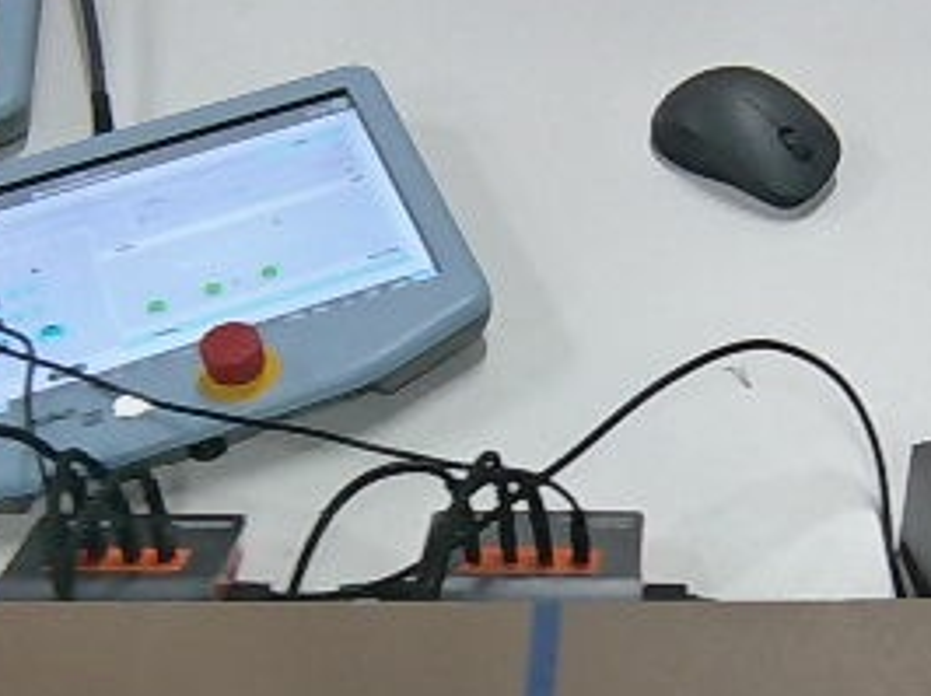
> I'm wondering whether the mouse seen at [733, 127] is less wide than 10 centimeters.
Yes
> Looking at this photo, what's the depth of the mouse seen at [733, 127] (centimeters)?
It's 83.4 centimeters away.
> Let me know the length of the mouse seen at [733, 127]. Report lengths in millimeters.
I'd guess 99 millimeters.
